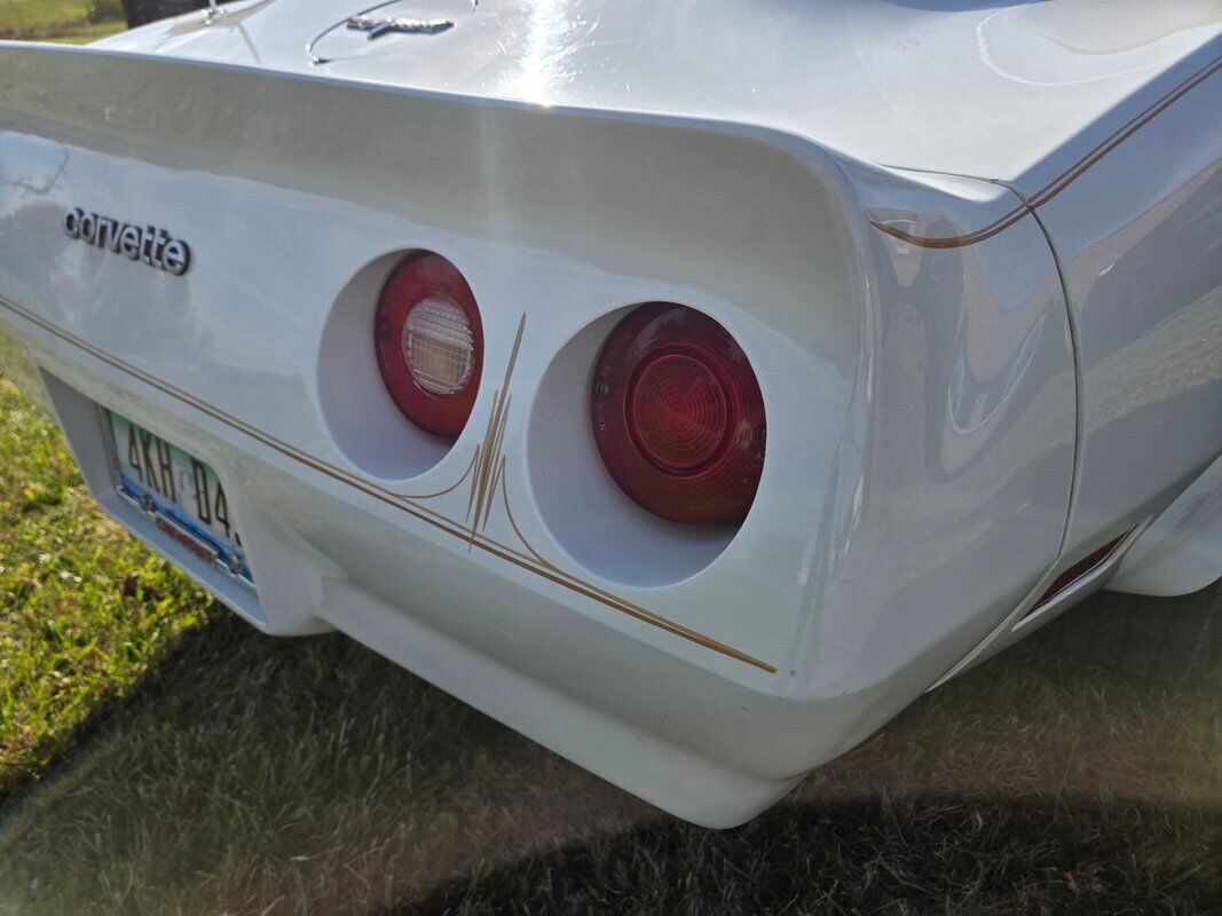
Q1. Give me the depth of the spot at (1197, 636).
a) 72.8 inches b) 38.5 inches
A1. a) 72.8 inches

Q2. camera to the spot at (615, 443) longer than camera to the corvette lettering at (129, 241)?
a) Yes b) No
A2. b) No

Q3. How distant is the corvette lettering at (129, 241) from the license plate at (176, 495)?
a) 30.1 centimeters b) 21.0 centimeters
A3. a) 30.1 centimeters

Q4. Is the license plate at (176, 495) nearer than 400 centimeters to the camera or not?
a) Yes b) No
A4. a) Yes

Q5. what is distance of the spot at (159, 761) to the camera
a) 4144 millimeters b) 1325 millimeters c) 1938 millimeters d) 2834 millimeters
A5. c) 1938 millimeters

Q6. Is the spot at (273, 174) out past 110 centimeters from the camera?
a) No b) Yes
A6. b) Yes

